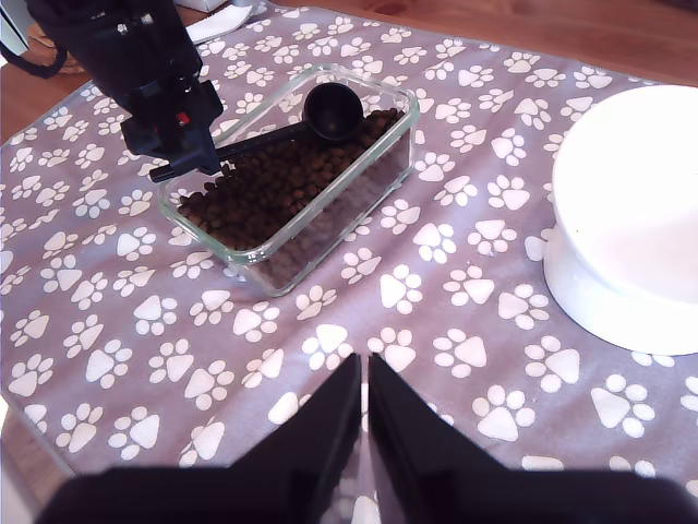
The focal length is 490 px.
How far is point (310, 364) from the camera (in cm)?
31.8
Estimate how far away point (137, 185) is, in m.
0.465
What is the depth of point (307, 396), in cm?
30.8
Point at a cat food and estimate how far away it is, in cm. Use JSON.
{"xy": [274, 180], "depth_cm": 37.6}
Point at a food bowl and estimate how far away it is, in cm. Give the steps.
Location: (633, 209)
Edge pixels: (620, 93), (620, 346)
Size in the image = 346 - 93 = 253 px
Physical size ≈ 14.4 cm
Distance = focal length · physical size / size in the image = 490 · 14.4 / 253 = 27.9 cm
